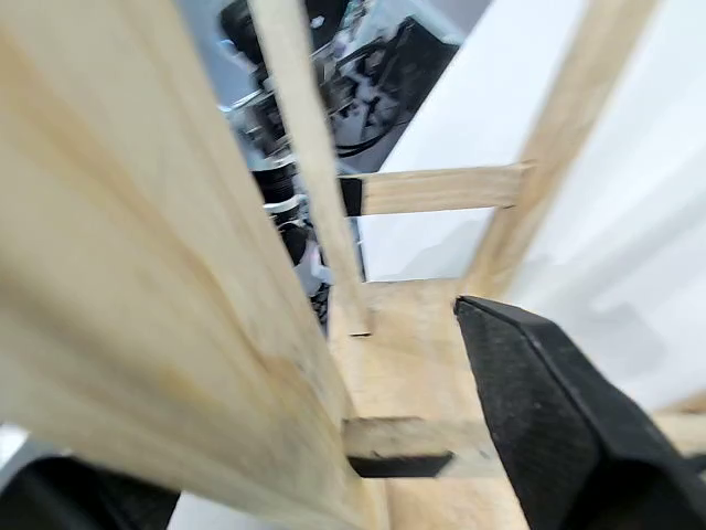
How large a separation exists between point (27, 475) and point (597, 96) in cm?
21.7

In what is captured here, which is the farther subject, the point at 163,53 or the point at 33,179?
the point at 163,53

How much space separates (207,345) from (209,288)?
1.1cm

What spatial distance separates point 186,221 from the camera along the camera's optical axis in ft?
0.200

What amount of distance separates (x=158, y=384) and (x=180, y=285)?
0.64 inches

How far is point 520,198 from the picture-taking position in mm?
200

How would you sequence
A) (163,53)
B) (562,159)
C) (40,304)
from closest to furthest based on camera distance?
(40,304)
(163,53)
(562,159)

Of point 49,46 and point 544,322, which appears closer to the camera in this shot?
point 49,46

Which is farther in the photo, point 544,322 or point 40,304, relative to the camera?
point 544,322

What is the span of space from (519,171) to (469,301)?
0.448 ft

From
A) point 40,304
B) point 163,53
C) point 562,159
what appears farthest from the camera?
point 562,159

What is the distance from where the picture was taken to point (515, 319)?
0.072m

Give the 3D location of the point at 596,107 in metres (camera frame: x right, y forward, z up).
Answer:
(0.114, 0.154, 0.083)

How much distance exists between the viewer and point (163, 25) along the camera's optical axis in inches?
2.45

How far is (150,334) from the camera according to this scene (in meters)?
0.050

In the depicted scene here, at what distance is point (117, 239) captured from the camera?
0.047 m

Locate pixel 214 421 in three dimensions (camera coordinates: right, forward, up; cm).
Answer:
(-2.5, 6.2, -2.5)

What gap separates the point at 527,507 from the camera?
0.214 ft

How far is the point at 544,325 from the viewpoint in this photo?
0.069 meters

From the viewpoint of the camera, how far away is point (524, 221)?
0.207 meters

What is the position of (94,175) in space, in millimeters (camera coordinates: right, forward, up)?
(-34, 45, 15)

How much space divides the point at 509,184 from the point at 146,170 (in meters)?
0.197

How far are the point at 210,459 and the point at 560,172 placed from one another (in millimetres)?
203
